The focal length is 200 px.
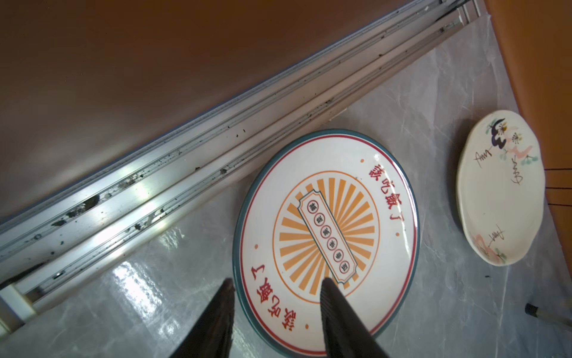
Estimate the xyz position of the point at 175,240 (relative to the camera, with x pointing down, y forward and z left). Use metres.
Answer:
(0.049, 0.165, 0.085)

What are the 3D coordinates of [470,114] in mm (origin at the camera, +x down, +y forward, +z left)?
(-82, 286, -274)

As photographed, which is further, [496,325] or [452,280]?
[496,325]

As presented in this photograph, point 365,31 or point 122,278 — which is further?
point 365,31

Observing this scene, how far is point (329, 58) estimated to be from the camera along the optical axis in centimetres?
22.5

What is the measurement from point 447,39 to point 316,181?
27.2cm

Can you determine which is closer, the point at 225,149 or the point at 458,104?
the point at 225,149

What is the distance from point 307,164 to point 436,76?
0.23 meters

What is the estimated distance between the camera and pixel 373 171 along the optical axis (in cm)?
21.1

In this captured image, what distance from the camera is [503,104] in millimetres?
311

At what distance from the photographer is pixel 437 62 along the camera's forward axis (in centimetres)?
26.4

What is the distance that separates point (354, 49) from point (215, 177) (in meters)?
0.21

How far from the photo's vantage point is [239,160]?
7.51 inches

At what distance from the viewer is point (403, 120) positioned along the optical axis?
0.24 m

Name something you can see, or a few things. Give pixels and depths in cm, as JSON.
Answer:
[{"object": "aluminium rail", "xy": [123, 186], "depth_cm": 16.5}, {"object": "orange sunburst plate", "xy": [328, 235], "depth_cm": 20.3}, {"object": "panda plate", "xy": [501, 188], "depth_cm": 29.8}]

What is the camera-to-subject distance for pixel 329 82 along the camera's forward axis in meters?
0.22

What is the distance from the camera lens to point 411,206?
0.22 meters

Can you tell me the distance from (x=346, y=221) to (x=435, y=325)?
0.20 metres
